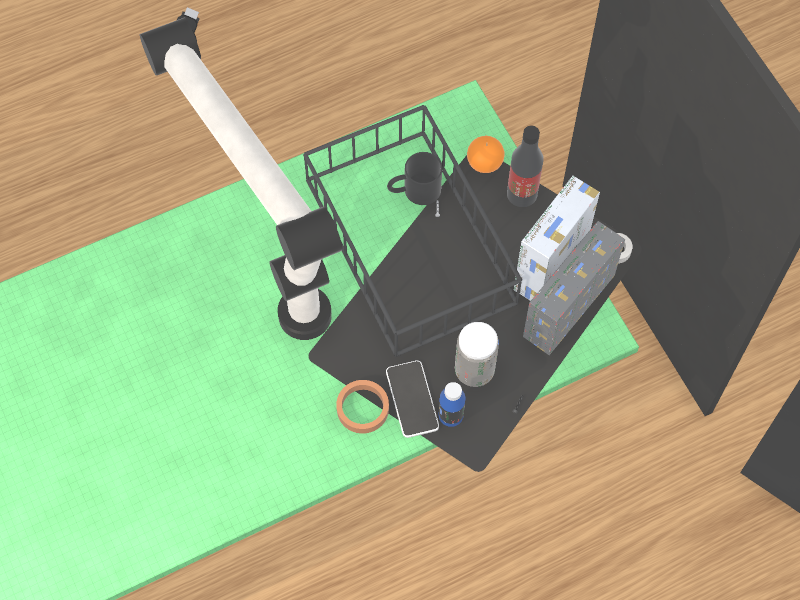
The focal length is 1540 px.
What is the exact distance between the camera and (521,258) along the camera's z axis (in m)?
2.79

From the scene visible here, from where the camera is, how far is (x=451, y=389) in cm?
270.2

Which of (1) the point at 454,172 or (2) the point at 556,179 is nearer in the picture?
(1) the point at 454,172

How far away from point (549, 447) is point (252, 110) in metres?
1.15

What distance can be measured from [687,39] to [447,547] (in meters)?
1.27

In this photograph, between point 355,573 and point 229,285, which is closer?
point 229,285

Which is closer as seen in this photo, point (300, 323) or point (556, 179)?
point (300, 323)

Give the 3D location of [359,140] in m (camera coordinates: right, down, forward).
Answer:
(-0.081, -0.318, 3.058)

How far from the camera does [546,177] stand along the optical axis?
381.4 cm

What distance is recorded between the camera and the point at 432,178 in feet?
9.90

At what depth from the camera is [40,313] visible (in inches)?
114.11

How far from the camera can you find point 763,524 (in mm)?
3442

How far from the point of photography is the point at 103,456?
2780mm

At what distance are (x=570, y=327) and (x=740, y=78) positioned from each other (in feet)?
1.81

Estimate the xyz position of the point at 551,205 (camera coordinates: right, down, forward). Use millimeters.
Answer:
(273, -170, 2765)

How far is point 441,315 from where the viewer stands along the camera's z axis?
2782 millimetres

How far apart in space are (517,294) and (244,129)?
641 mm
